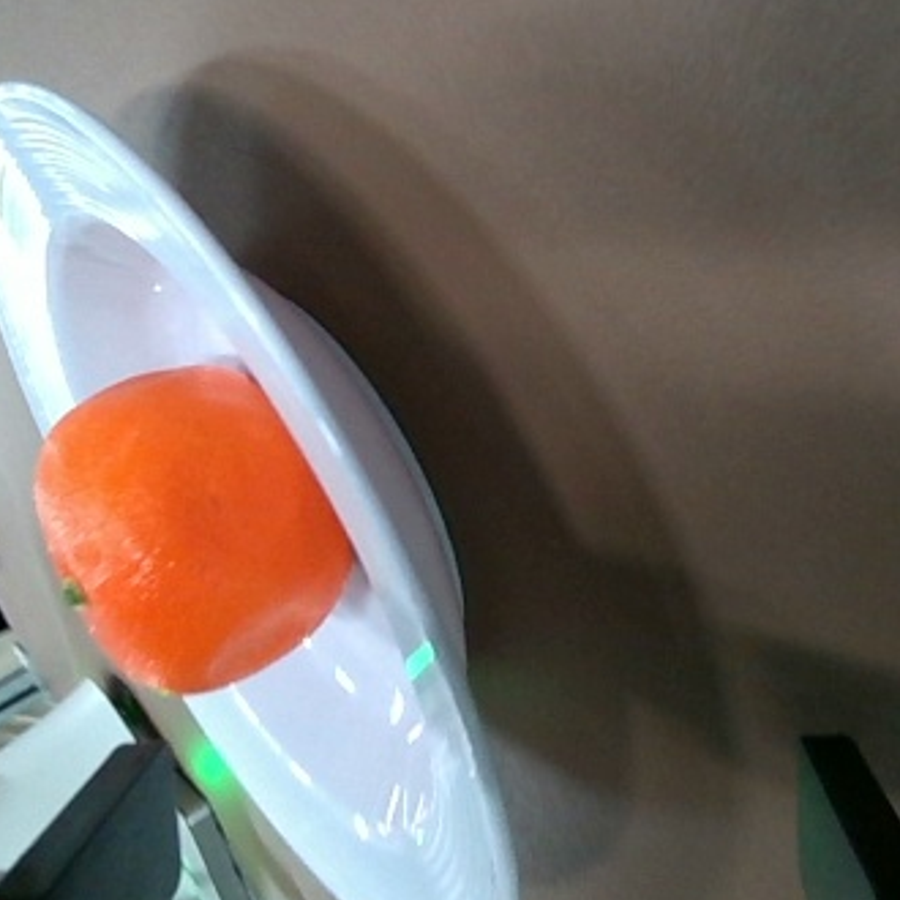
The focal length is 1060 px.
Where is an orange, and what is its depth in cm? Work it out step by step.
Pixel: (200, 544)
Opposite edges: (113, 387), (262, 664)
Size in pixels = √((262 - 113)² + (664 - 387)²) = 315 px
Actual size ≈ 6.7 cm
Distance from the camera = focal length · actual size / size in pixels = 1060 · 6.7 / 315 = 22.5 cm
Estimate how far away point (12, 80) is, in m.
0.329
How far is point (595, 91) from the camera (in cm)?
14.0
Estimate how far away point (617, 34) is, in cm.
13.3
